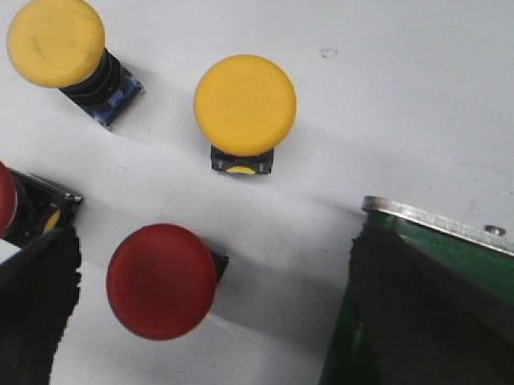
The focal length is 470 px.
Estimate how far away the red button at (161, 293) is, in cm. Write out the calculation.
Actual size ≈ 3.8 cm
Edge pixels: (161, 224), (161, 339)
Size in the image = 339 − 224 = 115 px
Distance = focal length × actual size ÷ size in the image = 470 × 3.8 ÷ 115 = 15.5 cm
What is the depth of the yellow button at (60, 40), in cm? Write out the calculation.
Actual size ≈ 3.7 cm
Edge pixels: (8, 40), (104, 40)
Size in the image = 104 − 8 = 96 px
Distance = focal length × actual size ÷ size in the image = 470 × 3.7 ÷ 96 = 18.1 cm
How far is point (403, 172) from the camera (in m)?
0.24
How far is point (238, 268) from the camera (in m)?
0.23
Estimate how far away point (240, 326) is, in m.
0.23
